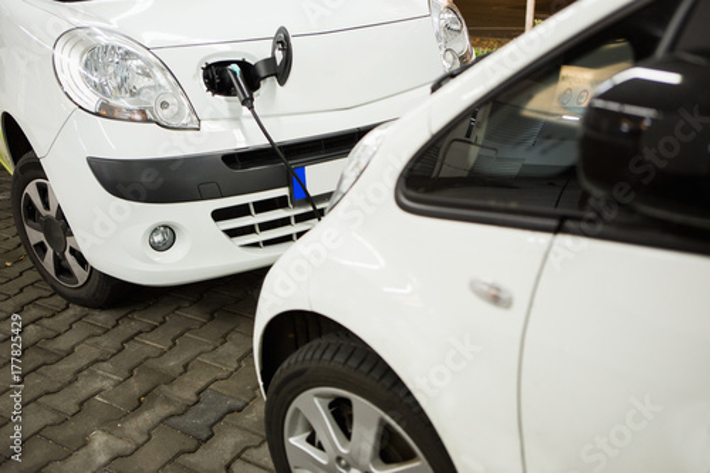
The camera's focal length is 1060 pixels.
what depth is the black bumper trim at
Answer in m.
3.33 meters
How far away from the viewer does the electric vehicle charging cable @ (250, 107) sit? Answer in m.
3.32 meters
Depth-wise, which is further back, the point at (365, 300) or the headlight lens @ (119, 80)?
the headlight lens @ (119, 80)
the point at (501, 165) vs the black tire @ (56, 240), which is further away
the black tire @ (56, 240)
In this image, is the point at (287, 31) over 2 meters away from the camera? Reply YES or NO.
YES
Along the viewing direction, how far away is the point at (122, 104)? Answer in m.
3.31 meters
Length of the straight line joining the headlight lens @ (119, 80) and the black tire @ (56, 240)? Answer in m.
0.71 meters
